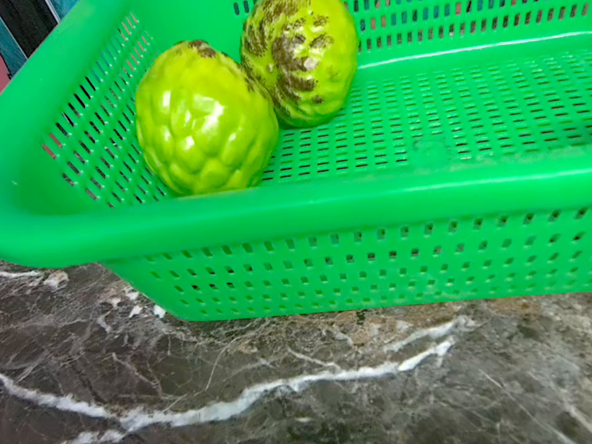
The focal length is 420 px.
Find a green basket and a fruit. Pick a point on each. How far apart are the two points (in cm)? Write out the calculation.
Green basket: at (486, 178), depth ≈ 10.9 cm
Fruit: at (208, 129), depth ≈ 19.5 cm
Offset in the image plane ≈ 10.0 cm
Depth offset = 19.5 - 10.9 = 8.6 cm
Total distance = √(offset in the image plane² + depth offset²) = √(10.0² + 8.6²) = 13.2 cm
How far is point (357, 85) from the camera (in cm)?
29.6
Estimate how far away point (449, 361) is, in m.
0.175
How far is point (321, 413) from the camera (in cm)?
17.2
